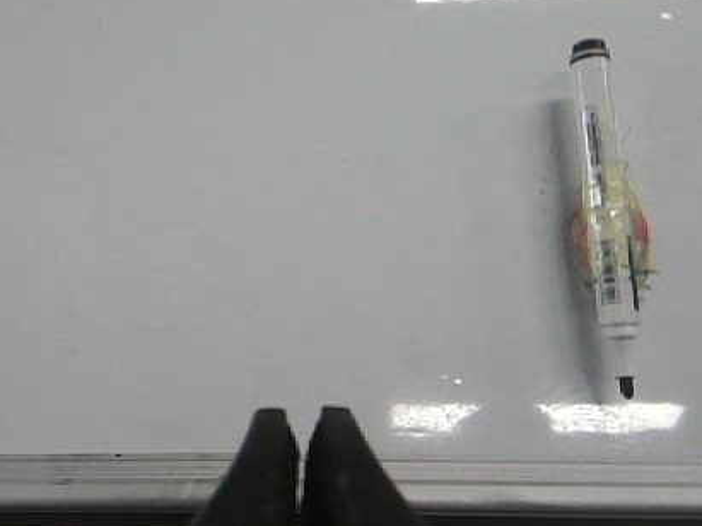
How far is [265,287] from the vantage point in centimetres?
33.9

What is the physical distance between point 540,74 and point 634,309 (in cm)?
11.3

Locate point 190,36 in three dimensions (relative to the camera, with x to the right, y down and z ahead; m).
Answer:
(-0.072, -0.101, 0.371)

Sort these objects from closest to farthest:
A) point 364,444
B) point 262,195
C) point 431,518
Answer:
point 364,444
point 431,518
point 262,195

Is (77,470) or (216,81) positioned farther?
(216,81)

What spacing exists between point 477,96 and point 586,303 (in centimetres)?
9.8

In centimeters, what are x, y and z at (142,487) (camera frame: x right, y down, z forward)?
(-7.8, 8.4, 31.6)

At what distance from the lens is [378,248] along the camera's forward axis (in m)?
0.344

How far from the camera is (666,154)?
1.164ft

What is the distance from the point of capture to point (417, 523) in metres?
0.087

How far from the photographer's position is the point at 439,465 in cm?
32.3

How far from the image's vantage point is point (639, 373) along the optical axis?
1.088ft

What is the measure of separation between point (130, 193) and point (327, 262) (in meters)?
0.088

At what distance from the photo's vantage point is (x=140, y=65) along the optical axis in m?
0.367

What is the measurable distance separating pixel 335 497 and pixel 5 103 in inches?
12.69

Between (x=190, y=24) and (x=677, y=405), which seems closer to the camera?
(x=677, y=405)

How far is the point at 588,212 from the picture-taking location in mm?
325

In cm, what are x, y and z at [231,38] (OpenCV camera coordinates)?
(-5.3, -10.0, 37.1)

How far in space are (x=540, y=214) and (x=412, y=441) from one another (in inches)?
4.15

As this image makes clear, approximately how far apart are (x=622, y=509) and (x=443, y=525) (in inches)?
2.56

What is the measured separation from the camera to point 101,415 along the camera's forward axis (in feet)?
1.062

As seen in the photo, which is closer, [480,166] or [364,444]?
[364,444]

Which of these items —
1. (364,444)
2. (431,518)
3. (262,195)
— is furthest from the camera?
(262,195)
